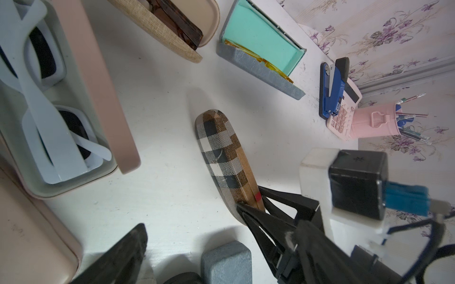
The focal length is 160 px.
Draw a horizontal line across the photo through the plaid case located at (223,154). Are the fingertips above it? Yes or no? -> no
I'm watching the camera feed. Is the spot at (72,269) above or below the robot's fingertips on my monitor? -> below
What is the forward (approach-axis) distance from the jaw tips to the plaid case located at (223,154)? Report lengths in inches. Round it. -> 4 inches
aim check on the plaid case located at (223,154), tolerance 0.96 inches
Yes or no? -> yes
